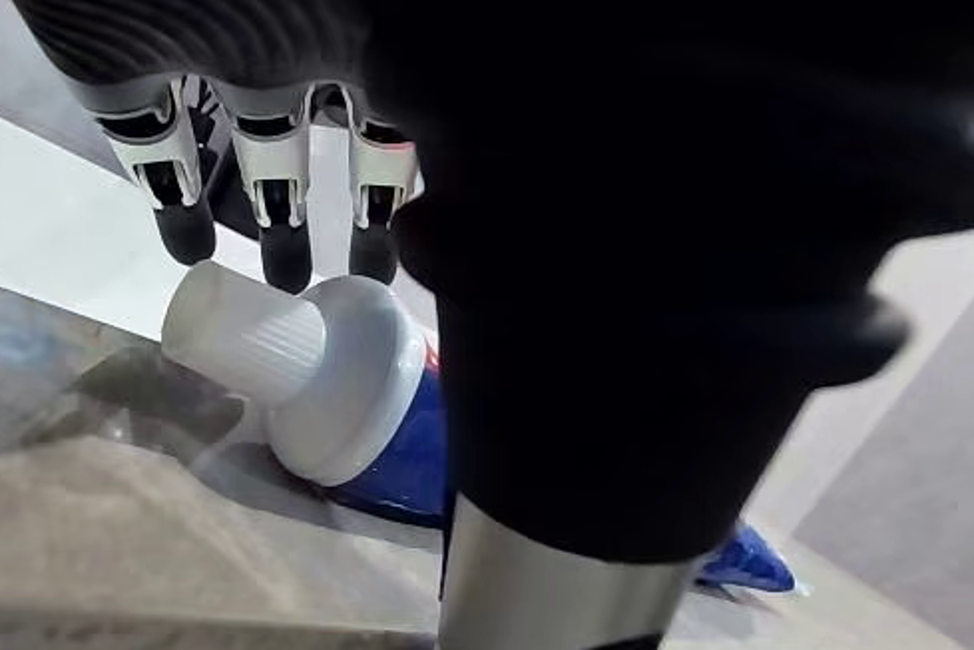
Question: Tell me the width of the white cap in the real world. Use inches. Tell me briefly.
Answer: 0.8 inches, roughly.

Question: The white cap: how long in inches? Answer in a sentence.
Answer: It's 1.2 inches long.

Question: I'd like the distance from the camera to the white cap. Use inches. Answer in a sentence.
Answer: Its depth is about 4.4 inches.

